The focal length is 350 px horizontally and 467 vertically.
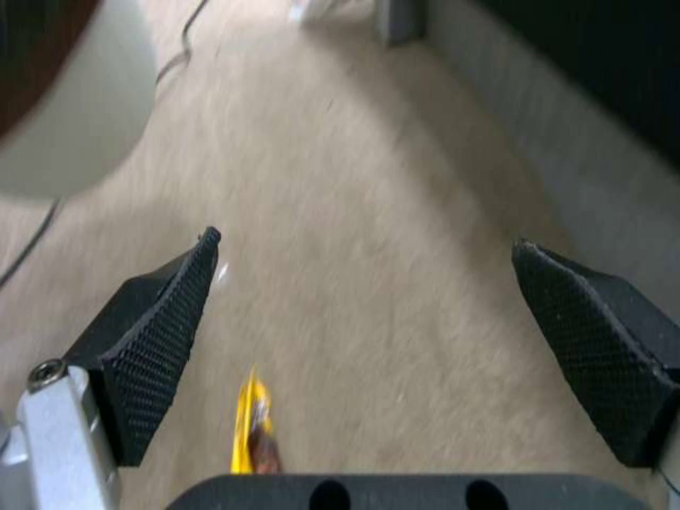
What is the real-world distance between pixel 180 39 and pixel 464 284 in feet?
2.55

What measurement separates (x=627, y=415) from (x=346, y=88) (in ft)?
2.07

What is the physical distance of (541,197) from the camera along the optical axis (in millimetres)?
464

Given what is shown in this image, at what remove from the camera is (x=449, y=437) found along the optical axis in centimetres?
31.4

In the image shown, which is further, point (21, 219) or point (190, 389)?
point (21, 219)

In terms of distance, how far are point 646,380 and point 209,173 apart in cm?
56.0

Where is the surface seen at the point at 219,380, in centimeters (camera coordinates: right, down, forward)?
(-12.6, 9.4, 35.7)

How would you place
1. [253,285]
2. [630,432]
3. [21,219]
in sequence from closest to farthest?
[630,432]
[253,285]
[21,219]

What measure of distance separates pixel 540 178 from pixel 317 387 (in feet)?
1.21

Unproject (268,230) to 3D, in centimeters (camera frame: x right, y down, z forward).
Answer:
(-9.8, -2.9, 46.3)

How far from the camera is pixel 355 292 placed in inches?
15.91

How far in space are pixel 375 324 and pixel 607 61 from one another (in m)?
0.28

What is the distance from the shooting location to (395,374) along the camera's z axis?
1.145 feet

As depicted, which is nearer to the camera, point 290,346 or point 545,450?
point 545,450

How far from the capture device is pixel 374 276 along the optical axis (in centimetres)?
41.4

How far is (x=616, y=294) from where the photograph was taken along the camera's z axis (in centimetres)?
8.7

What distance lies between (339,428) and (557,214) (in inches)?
13.67

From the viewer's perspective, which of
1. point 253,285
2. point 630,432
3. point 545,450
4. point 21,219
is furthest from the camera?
point 21,219

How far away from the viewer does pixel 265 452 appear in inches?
12.72

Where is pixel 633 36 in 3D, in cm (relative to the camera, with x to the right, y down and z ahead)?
(23.5, -13.6, 27.4)

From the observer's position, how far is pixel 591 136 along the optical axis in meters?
0.36

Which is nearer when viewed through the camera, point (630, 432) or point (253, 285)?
point (630, 432)

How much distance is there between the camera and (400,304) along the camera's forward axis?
393 millimetres
